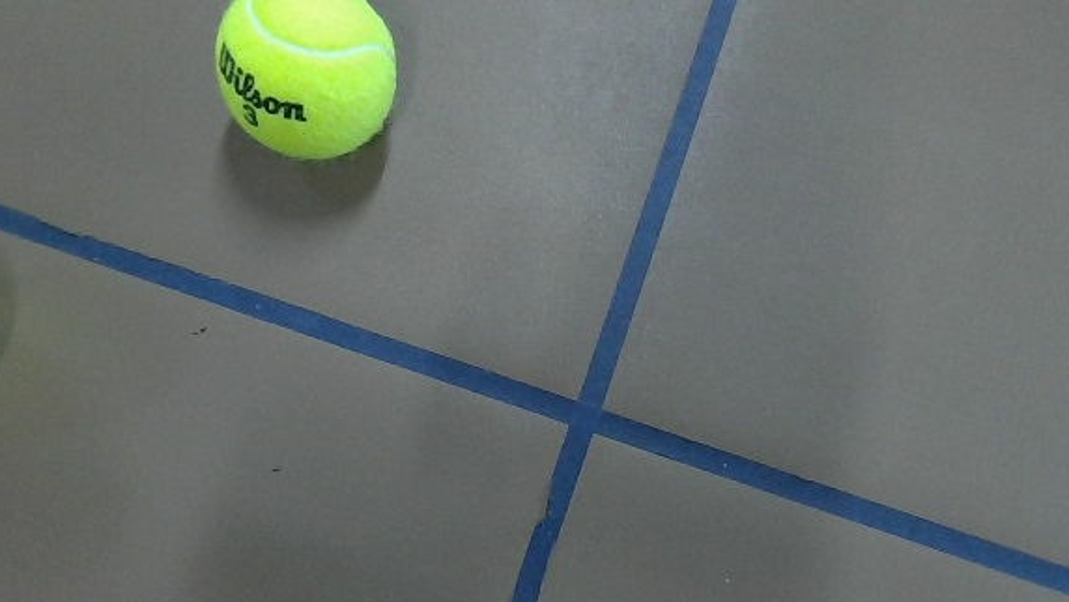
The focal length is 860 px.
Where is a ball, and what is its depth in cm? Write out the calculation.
Location: (307, 51)
Opposite edges: (217, 65), (395, 65)
Size in pixels = 395 - 217 = 178 px
True size ≈ 6.4 cm
Depth = focal length * true size / size in pixels = 860 * 6.4 / 178 = 30.9 cm
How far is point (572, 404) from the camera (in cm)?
34.9
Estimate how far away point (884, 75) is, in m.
0.372
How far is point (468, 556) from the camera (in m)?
0.339
